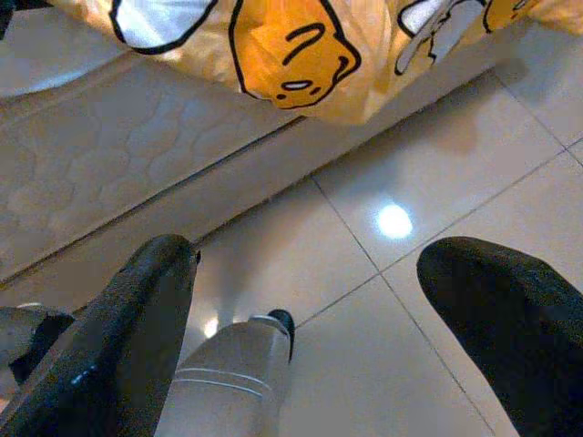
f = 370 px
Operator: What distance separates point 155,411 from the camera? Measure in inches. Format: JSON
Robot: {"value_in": 2.9}
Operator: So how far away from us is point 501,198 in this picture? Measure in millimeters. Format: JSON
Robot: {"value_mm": 811}
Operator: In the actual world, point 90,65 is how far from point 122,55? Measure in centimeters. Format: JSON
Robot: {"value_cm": 2.6}
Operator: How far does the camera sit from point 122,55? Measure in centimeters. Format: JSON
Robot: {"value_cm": 30.1}
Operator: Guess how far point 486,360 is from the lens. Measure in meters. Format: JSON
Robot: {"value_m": 0.081}
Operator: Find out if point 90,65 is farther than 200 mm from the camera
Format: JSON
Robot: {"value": true}
